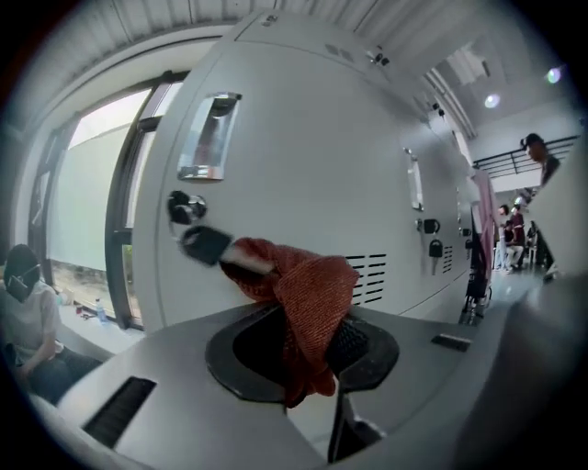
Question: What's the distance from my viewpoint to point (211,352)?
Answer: 3.8 cm

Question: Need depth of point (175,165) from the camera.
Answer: 9.0 cm

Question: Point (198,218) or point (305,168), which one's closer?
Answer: point (198,218)

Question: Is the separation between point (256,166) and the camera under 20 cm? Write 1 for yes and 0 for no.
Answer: 1

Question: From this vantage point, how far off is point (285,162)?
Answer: 11.9 cm

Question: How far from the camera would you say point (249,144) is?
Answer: 11.0 cm

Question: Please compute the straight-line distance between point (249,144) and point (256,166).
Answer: 2.4 cm

